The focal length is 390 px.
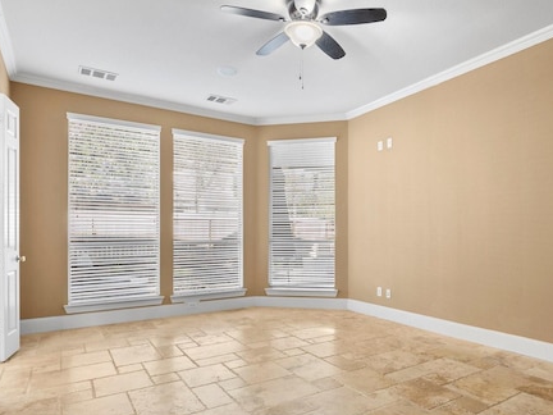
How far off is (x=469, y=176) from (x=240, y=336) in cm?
303

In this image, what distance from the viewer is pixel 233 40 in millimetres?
3616

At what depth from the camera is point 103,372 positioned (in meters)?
3.31

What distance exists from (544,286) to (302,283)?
3.23 m

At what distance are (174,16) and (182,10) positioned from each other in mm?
116

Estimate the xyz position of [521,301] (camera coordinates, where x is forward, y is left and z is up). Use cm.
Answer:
(347, -230, -88)

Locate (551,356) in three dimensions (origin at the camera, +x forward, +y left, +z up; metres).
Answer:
(3.22, -2.42, -1.31)

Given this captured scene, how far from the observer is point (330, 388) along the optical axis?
282 centimetres

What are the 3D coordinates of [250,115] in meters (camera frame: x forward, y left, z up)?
(6.04, 0.38, 1.38)

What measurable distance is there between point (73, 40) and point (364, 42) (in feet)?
8.69

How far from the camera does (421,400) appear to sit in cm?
259

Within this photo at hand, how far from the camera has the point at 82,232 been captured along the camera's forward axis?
4916 millimetres

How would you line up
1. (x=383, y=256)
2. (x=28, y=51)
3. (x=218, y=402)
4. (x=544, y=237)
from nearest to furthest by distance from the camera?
(x=218, y=402) → (x=544, y=237) → (x=28, y=51) → (x=383, y=256)

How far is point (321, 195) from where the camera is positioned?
583 centimetres

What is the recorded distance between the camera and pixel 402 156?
16.0ft

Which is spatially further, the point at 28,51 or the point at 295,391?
the point at 28,51

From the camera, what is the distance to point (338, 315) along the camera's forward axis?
17.2 feet

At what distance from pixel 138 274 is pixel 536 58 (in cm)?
503

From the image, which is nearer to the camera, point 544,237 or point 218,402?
point 218,402

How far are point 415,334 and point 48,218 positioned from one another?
443 cm

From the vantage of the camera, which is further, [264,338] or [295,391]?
[264,338]

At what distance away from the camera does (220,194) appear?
5899mm

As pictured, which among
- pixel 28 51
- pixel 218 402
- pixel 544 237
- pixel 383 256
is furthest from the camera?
pixel 383 256
